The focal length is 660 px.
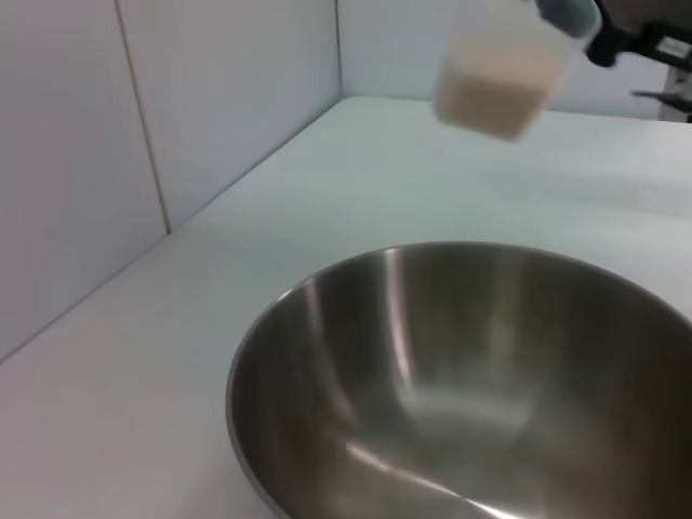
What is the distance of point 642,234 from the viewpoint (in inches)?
22.10

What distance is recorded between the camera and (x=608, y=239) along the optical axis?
21.97 inches

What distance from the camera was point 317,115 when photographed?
848 millimetres

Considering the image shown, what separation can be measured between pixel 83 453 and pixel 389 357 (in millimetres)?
192

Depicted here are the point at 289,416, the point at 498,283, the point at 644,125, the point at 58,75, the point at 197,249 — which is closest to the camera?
the point at 289,416

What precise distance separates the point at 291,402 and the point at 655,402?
190mm

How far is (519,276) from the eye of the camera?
1.324ft

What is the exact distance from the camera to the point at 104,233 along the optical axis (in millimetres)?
534

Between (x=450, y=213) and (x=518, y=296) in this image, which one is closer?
(x=518, y=296)

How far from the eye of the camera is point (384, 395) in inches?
15.84

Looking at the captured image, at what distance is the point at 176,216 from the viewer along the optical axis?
2.021ft

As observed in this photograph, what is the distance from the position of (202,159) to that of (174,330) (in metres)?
0.21

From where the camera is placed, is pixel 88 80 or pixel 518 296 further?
pixel 88 80

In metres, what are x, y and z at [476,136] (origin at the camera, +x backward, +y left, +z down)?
(-0.761, -0.158, -0.145)

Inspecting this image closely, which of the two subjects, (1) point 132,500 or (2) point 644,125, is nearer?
(1) point 132,500

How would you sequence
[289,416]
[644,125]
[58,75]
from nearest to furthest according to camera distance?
[289,416]
[58,75]
[644,125]

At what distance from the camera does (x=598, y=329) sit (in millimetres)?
375

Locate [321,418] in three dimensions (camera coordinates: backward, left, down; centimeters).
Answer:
(-37.7, 1.0, 9.0)

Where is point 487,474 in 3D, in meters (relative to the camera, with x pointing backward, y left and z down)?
(-0.359, -0.080, 0.115)

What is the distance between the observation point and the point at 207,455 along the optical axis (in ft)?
1.27

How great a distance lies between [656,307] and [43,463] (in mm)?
354

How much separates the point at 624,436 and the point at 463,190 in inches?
13.44

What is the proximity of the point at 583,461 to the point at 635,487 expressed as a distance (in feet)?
0.10
